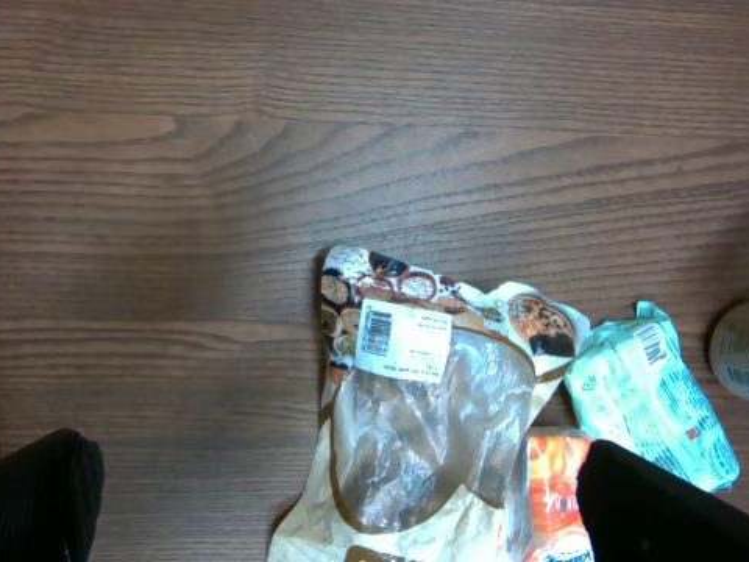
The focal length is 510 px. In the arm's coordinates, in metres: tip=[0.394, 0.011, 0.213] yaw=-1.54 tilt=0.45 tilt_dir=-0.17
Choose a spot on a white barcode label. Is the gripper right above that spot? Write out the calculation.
White barcode label: pixel (404, 333)
Where the gripper would land: (300, 331)
Gap right in the image ~ 0.054 m
Gap up in the image ~ 0.004 m
Image right, in the arm's axes = (cos(yaw), sin(yaw)) = (cos(-1.54), sin(-1.54)) = (0.031, -1.000)
Image up, in the arm's axes = (-sin(yaw), cos(yaw)) = (1.000, 0.031)
Move = gap right * image right + gap up * image up = 0.054 * (0.031, -1.000) + 0.004 * (1.000, 0.031) = (0.006, -0.054) m
New position = tip + move = (0.394, 0.011) + (0.006, -0.054) = (0.400, -0.043) m
Length of the move = sqrt(0.006**2 + (-0.054)**2) = 0.054 m
Lined up (within 0.02 m)? 0.054 >= 0.02, so no
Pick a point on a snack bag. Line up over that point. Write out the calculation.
Snack bag: pixel (640, 403)
Where the gripper would land: (300, 331)
Gap right in the image ~ 0.211 m
Gap up in the image ~ -0.043 m
Image right, in the arm's axes = (cos(yaw), sin(yaw)) = (cos(-1.54), sin(-1.54)) = (0.031, -1.000)
Image up, in the arm's axes = (-sin(yaw), cos(yaw)) = (1.000, 0.031)
Move = gap right * image right + gap up * image up = 0.211 * (0.031, -1.000) + (-0.043) * (1.000, 0.031) = (-0.036, -0.212) m
New position = tip + move = (0.394, 0.011) + (-0.036, -0.212) = (0.358, -0.201) m
Length of the move = sqrt((-0.036)**2 + (-0.212)**2) = 0.215 m
Lined up before the move (within 0.02 m)? 0.215 >= 0.02, so no
